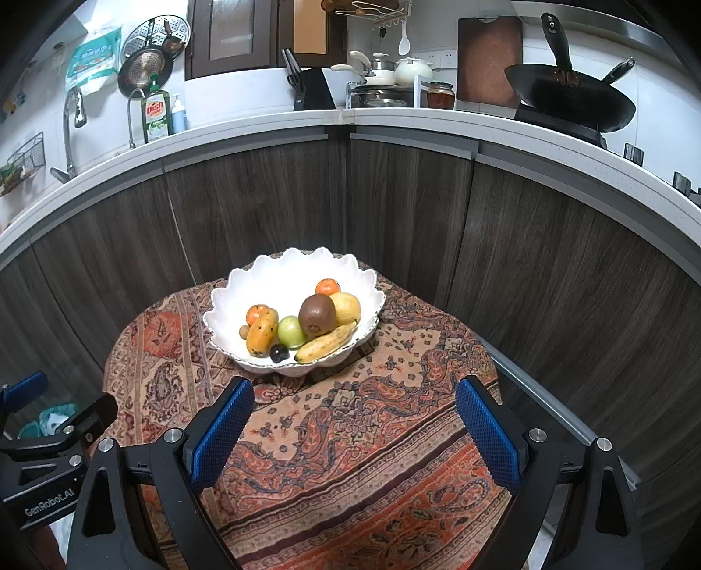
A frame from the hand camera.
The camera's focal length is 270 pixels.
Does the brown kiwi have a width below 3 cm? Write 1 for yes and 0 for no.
0
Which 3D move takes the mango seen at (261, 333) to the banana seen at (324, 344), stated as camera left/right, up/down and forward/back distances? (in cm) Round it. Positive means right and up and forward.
(9, -1, 0)
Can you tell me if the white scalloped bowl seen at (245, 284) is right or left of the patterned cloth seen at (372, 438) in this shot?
left
